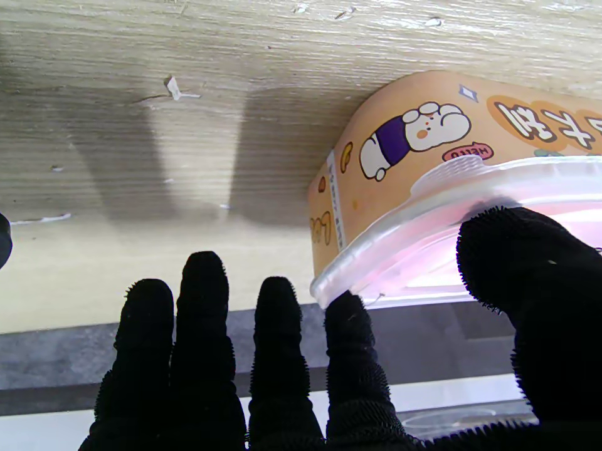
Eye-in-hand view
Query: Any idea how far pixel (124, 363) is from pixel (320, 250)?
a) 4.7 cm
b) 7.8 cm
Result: b
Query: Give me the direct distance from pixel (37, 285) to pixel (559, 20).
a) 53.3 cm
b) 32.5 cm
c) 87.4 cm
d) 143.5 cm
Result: b
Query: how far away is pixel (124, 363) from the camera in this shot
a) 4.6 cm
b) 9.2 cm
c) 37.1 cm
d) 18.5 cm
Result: b
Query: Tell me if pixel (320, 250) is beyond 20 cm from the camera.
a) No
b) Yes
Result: a
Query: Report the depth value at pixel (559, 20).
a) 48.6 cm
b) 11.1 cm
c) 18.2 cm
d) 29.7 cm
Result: b
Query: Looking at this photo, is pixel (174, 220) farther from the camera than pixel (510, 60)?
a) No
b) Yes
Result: b
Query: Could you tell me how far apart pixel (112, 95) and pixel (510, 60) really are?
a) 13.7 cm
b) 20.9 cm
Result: a
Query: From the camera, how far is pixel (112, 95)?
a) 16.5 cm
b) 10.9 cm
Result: b
